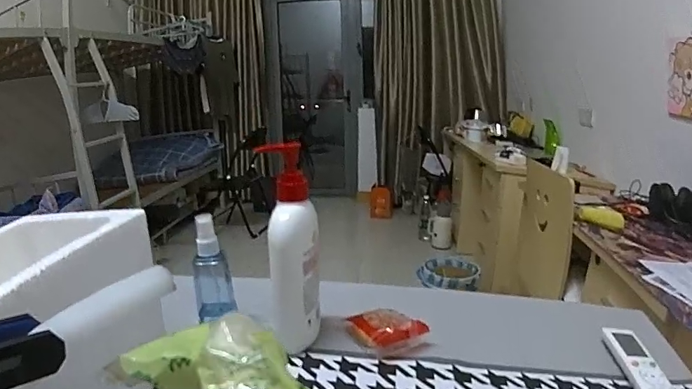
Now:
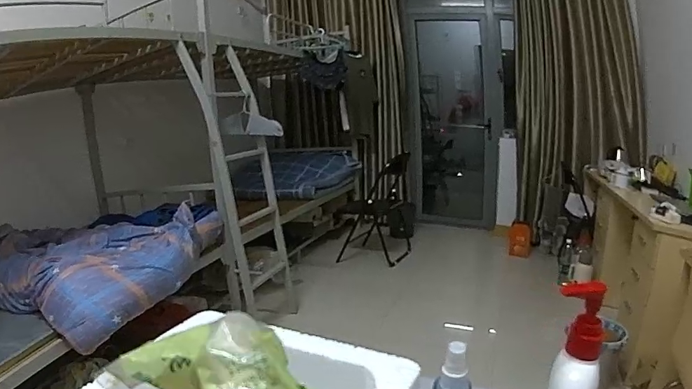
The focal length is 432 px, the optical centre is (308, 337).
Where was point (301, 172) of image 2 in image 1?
[165, 156]
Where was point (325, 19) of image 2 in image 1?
[190, 7]
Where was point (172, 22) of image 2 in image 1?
[41, 19]
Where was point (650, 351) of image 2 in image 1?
[505, 283]
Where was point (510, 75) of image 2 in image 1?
[368, 49]
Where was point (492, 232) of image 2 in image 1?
[355, 198]
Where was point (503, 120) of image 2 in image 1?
[362, 92]
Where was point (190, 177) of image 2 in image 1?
[56, 168]
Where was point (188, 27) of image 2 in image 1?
[53, 23]
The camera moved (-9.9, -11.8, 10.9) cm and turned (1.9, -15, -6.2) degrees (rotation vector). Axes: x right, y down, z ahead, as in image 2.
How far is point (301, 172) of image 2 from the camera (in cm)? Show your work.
Same point in image 1: (165, 156)
Lens distortion: too large to triangulate
Depth ≈ 323.1 cm
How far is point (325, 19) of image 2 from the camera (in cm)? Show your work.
Same point in image 1: (190, 7)
Lens distortion: too large to triangulate
Depth ≈ 310.3 cm
